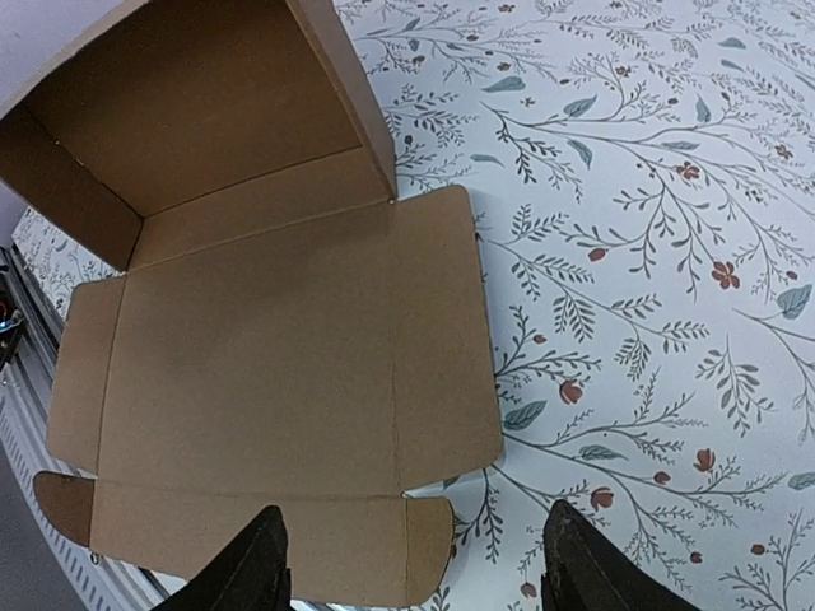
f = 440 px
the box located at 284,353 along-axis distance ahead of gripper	15.9 centimeters
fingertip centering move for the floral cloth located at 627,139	right: 14.7 centimeters / up: 8.1 centimeters
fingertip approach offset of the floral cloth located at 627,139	21.3 centimeters
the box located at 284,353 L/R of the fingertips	left
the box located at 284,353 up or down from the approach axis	down
